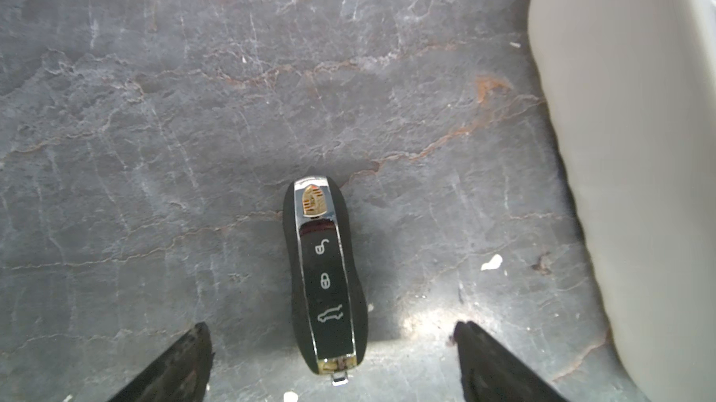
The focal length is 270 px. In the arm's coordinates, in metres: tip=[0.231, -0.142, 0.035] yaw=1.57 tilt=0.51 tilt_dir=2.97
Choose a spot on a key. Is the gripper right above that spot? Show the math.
Key: at (324, 273)
Where the gripper would land: (330, 318)
Error right in the picture ≈ -0.002 m
Error up in the picture ≈ 0.017 m
Picture right, in the arm's axes = (cos(yaw), sin(yaw)) = (cos(1.57), sin(1.57)) = (0.001, 1.000)
Picture up, in the arm's axes = (-sin(yaw), cos(yaw)) = (-1.000, 0.001)
Move = error right × picture right + error up × picture up = -0.002 × (0.001, 1.000) + 0.017 × (-1.000, 0.001) = (-0.017, -0.002) m
Goal = tip + move = (0.231, -0.142) + (-0.017, -0.002) = (0.214, -0.144) m
Distance to move = √((-0.017)² + (-0.002)²) = 0.017 m
Lined up (within 0.02 m)? 0.017 < 0.02, so yes
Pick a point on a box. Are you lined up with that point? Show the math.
Box: at (635, 148)
Where the gripper would land: (330, 318)
Error right in the picture ≈ 0.109 m
Error up in the picture ≈ 0.061 m
Picture right, in the arm's axes = (cos(yaw), sin(yaw)) = (cos(1.57), sin(1.57)) = (0.001, 1.000)
Picture up, in the arm's axes = (-sin(yaw), cos(yaw)) = (-1.000, 0.001)
Move = error right × picture right + error up × picture up = 0.109 × (0.001, 1.000) + 0.061 × (-1.000, 0.001) = (-0.061, 0.109) m
Goal = tip + move = (0.231, -0.142) + (-0.061, 0.109) = (0.170, -0.033) m
Distance to move = √((-0.061)² + 0.109²) = 0.125 m
Lined up (within 0.02 m)? 0.125 ≥ 0.02, so no
